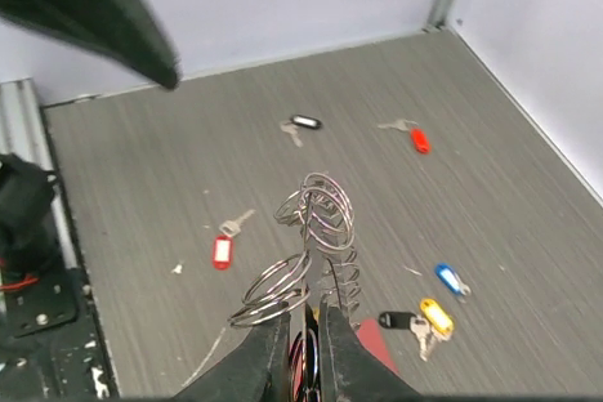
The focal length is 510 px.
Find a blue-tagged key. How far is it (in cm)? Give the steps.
Position in the image: (449, 276)
Edges: (437, 265), (466, 294)
Size in pixels = sqrt((466 - 437)^2 + (294 - 265)^2) = 41 px
Real size ≈ 5.1 cm
Depth = focal length * real size / size in pixels = 510 * 5.1 / 41 = 63.4 cm
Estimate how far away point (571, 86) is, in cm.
76.0
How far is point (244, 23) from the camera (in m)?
0.81
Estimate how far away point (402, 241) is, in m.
0.67
